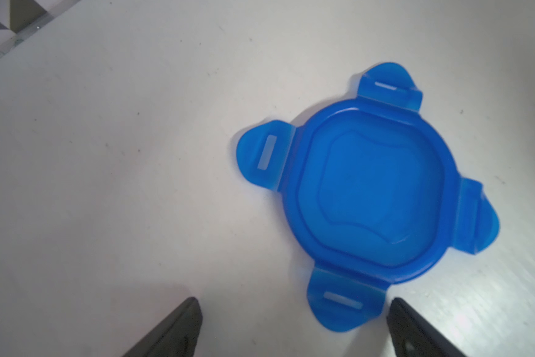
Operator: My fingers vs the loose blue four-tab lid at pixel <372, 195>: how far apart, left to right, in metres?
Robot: right 0.042 metres
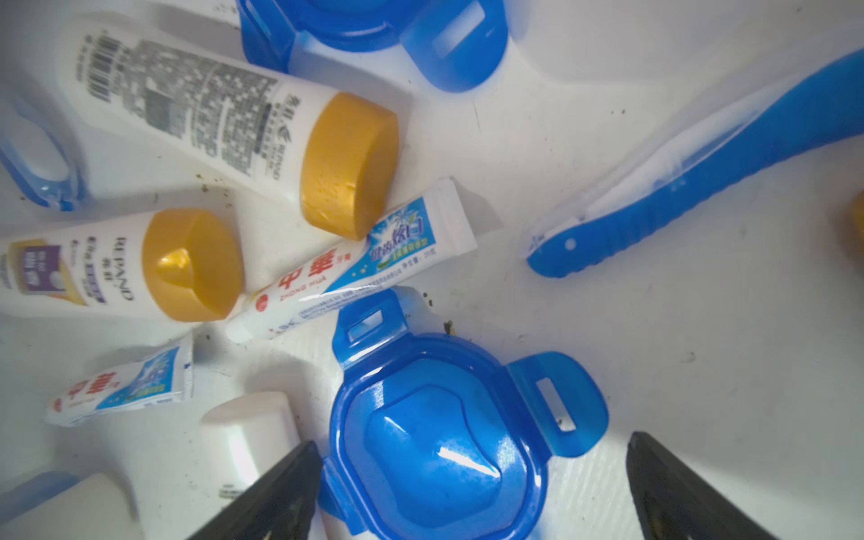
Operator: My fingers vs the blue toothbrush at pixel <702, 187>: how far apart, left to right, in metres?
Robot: right 0.068 metres
